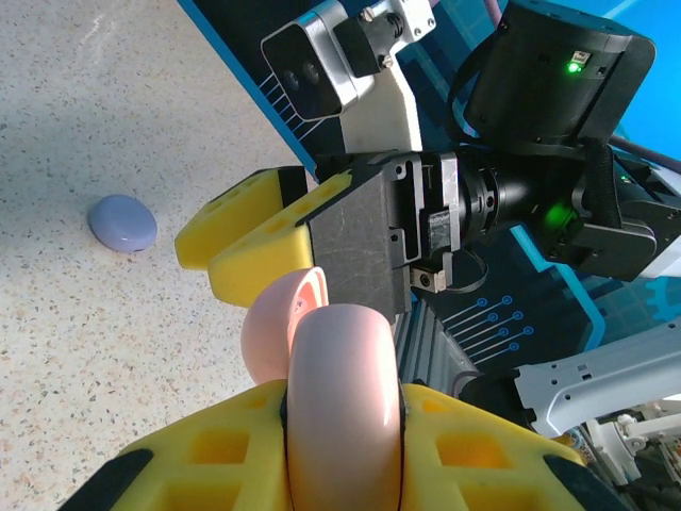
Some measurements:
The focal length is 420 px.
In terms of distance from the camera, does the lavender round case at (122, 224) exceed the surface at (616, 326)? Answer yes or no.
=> No
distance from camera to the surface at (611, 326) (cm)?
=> 70.4 cm
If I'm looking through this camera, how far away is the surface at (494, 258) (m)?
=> 0.710 m
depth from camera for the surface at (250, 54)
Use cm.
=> 68.9 cm
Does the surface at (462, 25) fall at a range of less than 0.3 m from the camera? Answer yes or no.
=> No
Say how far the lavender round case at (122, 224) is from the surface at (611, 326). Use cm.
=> 75.6 cm
